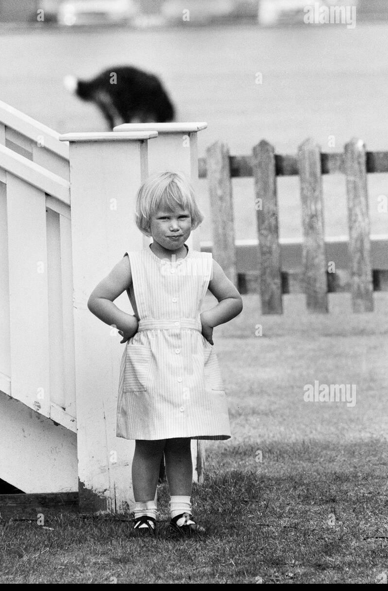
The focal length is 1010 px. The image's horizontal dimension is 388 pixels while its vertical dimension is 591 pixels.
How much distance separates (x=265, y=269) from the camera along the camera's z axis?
832 cm

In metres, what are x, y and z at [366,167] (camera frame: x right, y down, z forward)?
(1.44, -1.07, 8.47)

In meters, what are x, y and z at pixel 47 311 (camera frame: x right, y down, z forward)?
(-0.56, 0.06, 3.88)

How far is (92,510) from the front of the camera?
3.85 meters

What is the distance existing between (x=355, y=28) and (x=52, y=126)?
441 inches

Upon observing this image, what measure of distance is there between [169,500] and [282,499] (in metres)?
0.46

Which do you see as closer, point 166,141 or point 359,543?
point 359,543

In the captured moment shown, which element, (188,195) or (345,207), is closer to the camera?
(188,195)

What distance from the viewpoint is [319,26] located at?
2727cm

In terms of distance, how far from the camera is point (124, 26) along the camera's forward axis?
2650 cm

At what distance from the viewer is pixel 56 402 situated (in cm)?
389

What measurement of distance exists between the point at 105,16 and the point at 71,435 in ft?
84.7

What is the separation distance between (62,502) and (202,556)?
862 mm

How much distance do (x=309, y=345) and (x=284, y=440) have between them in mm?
2750

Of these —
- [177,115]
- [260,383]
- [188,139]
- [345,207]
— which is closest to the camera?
[188,139]

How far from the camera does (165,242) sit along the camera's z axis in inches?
140

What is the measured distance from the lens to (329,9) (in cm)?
2933

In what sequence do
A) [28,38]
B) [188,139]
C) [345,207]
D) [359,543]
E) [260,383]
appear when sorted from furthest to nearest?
[28,38] > [345,207] > [260,383] > [188,139] > [359,543]

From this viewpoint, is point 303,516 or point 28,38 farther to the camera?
point 28,38

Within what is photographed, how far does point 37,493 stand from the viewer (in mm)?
3943

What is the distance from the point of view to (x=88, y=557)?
3322 millimetres

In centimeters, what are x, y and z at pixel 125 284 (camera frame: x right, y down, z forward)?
(-24, -4, 358)

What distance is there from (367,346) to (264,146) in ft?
5.98
